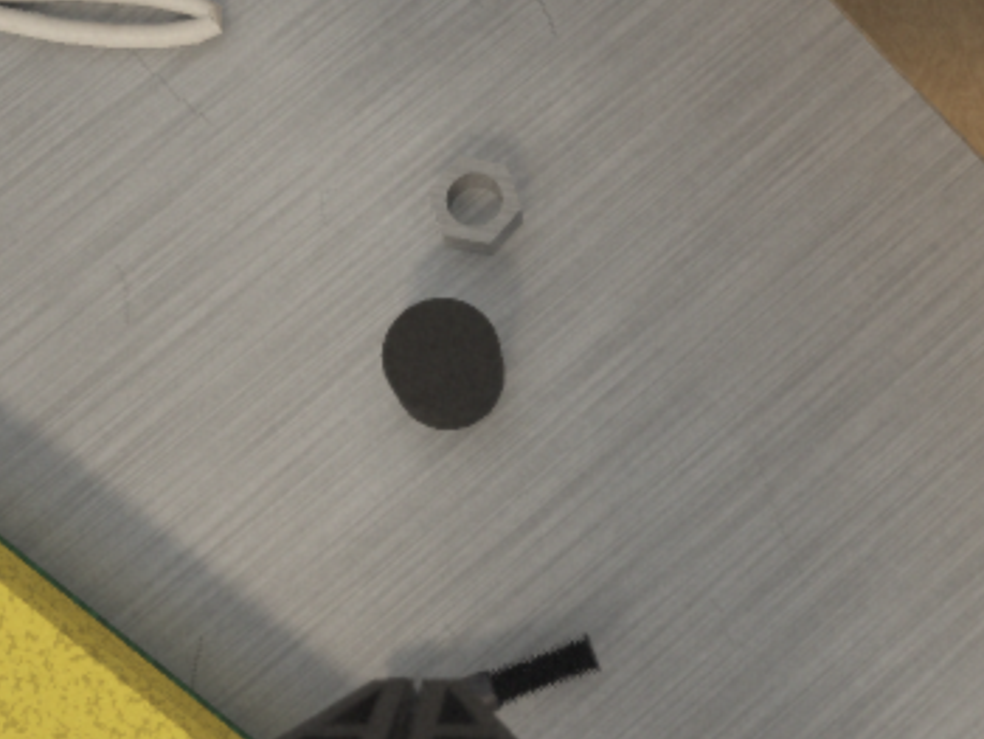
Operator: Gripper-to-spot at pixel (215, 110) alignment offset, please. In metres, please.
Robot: 0.057m left, 0.043m up
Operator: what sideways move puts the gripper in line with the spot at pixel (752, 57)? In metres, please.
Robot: 0.051m right
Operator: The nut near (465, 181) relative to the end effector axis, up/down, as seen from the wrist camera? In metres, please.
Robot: 0.030m up
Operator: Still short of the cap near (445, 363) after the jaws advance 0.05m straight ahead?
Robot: Yes
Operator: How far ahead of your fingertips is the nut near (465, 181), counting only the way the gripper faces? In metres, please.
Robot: 0.151m
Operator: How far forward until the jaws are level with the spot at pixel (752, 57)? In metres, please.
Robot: 0.169m
